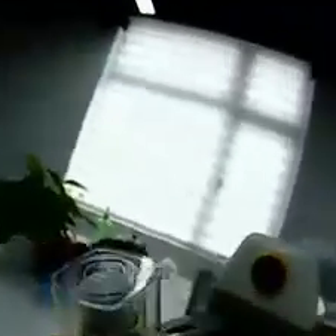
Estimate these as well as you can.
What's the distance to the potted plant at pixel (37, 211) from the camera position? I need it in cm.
I'd estimate 94 cm.
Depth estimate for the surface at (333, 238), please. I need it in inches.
It's about 82 in away.
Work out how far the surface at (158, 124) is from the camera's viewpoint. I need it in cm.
It's 244 cm away.
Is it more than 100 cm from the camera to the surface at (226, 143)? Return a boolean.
true
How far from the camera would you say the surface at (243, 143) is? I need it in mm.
That's 2354 mm.
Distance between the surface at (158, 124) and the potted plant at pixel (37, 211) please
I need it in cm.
The distance is about 161 cm.
